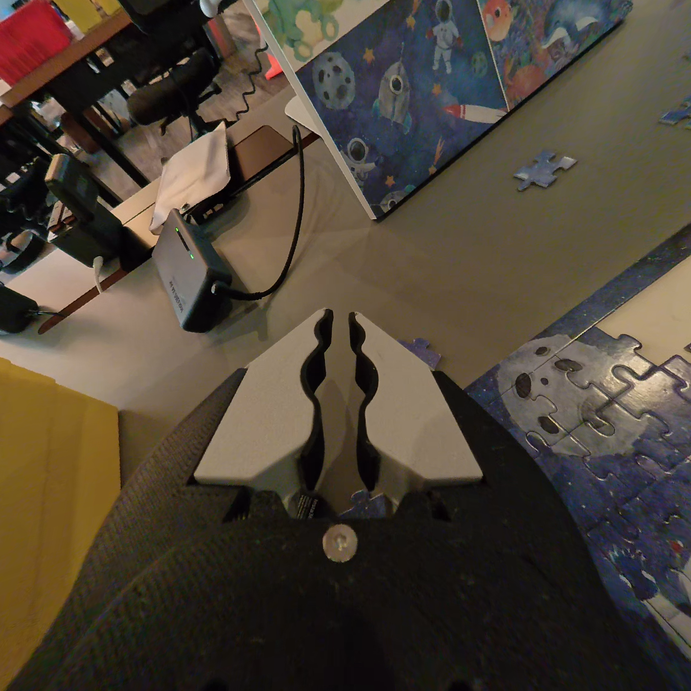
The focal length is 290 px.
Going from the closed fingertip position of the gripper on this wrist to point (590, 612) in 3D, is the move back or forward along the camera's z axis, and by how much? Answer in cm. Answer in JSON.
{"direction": "back", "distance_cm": 10.7}

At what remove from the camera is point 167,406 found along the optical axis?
0.747 ft

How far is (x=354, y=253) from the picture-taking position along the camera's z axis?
23.9cm

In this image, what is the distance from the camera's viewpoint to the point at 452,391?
3.46 inches

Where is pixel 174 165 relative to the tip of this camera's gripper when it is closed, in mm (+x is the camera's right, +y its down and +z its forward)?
(-232, -231, 241)

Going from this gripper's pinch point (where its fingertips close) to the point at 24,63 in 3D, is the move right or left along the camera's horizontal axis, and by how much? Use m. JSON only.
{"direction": "left", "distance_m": 1.060}

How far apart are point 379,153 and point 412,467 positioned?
0.779ft

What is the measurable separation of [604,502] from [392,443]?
0.401 ft

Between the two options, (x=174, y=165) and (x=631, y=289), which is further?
(x=174, y=165)

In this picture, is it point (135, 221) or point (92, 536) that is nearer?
point (92, 536)

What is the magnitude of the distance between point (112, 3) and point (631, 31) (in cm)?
152.1

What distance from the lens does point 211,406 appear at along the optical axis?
82mm

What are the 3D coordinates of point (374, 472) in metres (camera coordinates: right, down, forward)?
(0.007, 0.032, 0.074)

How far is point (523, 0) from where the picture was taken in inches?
8.85

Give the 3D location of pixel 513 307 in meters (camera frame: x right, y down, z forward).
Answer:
(0.102, -0.023, 0.177)

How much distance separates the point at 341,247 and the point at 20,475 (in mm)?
246

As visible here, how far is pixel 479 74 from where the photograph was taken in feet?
0.759

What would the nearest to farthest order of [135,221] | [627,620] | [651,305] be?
[627,620]
[651,305]
[135,221]

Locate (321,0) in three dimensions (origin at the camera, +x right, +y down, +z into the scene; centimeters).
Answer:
(-1.5, -21.9, 18.4)

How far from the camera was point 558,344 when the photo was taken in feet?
0.525

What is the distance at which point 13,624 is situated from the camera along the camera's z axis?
0.124 meters

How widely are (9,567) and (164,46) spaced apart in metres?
1.730

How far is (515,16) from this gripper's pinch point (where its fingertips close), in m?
0.286

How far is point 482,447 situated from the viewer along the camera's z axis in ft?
0.234

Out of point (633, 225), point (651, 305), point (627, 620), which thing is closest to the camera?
point (627, 620)

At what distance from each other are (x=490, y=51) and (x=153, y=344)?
0.373 metres

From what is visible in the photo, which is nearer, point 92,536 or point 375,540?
point 375,540
